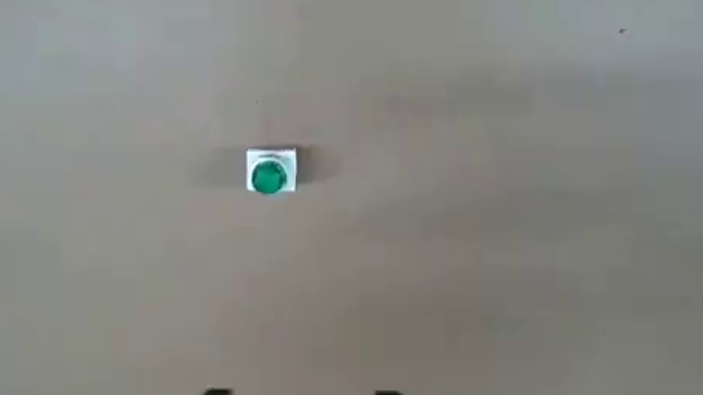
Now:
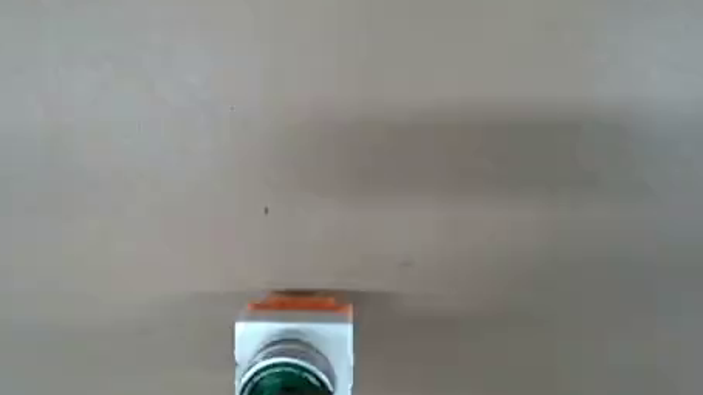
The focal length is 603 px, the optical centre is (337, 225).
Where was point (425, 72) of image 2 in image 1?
[325, 44]
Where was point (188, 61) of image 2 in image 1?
[218, 41]
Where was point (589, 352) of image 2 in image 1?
[408, 172]
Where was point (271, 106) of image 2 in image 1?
[257, 61]
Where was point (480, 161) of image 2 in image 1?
[353, 84]
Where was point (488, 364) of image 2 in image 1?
[362, 179]
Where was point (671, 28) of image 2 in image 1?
[435, 21]
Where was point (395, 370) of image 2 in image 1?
[319, 184]
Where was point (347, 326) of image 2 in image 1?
[293, 154]
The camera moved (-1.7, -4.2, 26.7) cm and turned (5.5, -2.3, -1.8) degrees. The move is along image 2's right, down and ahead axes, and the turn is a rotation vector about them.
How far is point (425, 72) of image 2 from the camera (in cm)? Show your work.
Same point in image 1: (325, 44)
Lens distortion: small
Corrected for the turn = (325, 44) rotated by (-5.5, 2.3, 1.8) degrees = (354, 106)
Disparity in x = 354 - 425 = -71 px
Pixels from centre = 354 - 337 = 17 px
Depth = (focal length * move right - pixels from centre * move ahead) / disparity = (603 * (-1.7) - 17 * 26.7) / (-71) = (-1025.1 - 453.9) / (-71) = -1479 / (-71) = 20.8 cm
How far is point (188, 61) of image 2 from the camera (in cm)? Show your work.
Same point in image 1: (218, 41)
Lens distortion: small
Corrected for the turn = (218, 41) rotated by (-5.5, 2.3, 1.8) degrees = (250, 101)
Disparity in x = 250 - 188 = 62 px
Pixels from centre = 250 - 337 = -87 px
Depth = (focal length * move right - pixels from centre * move ahead) / disparity = (603 * (-1.7) - (-87) * 26.7) / 62 = (-1025.1 - (-2322.9)) / 62 = 1297.8 / 62 = 20.9 cm
